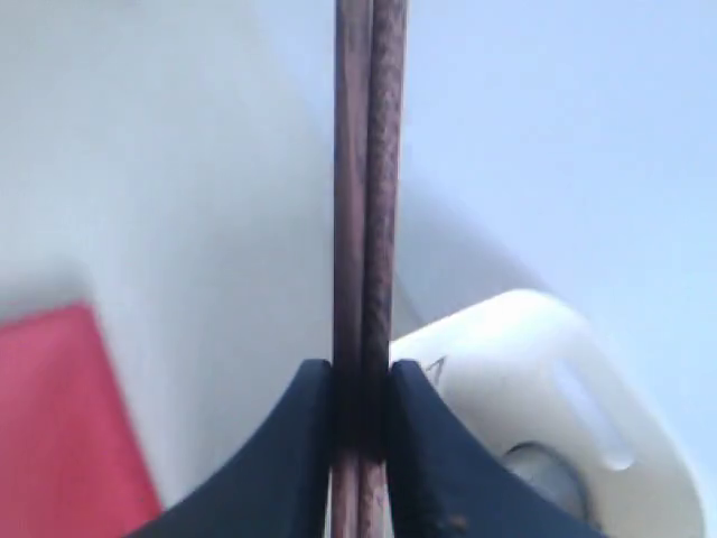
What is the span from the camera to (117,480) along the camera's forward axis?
334 millimetres

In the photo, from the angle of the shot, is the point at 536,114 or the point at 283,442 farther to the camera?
the point at 536,114

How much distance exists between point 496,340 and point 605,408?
79mm

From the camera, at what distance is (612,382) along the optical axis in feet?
1.158

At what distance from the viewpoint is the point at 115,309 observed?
401mm

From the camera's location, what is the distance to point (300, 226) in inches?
20.21

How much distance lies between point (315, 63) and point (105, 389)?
0.351 m

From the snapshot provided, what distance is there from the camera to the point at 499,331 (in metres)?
0.379

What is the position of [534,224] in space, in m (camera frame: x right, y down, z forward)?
(0.122, -0.016, 0.379)

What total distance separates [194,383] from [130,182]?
18.6cm

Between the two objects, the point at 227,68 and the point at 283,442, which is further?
the point at 227,68

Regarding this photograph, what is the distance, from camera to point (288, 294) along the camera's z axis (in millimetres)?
465

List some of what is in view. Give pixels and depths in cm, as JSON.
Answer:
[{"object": "chopsticks", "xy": [361, 224], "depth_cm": 10.1}, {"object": "bin", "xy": [527, 359], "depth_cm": 39.1}]

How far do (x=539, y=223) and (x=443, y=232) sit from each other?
90 millimetres

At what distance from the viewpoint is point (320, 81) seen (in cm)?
54.4

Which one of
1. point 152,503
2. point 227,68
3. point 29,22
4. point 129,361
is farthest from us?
point 227,68

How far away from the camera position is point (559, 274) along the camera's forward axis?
14.63 inches

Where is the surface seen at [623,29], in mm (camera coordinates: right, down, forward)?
(148, -120, 308)
